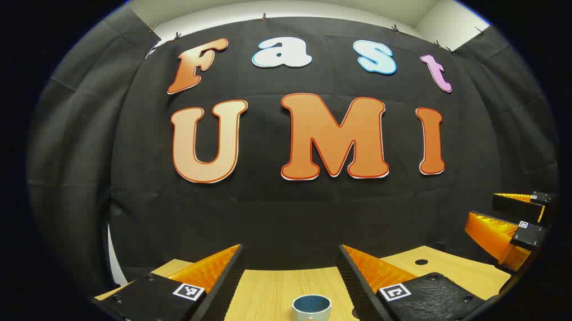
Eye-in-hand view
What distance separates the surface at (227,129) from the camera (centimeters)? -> around 58.8 cm
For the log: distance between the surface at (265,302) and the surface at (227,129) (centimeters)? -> around 62.7 cm
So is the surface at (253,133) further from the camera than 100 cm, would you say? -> no
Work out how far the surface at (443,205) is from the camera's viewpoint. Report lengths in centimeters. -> around 50.7 cm
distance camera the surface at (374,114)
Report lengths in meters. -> around 0.590 m
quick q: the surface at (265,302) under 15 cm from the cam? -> no
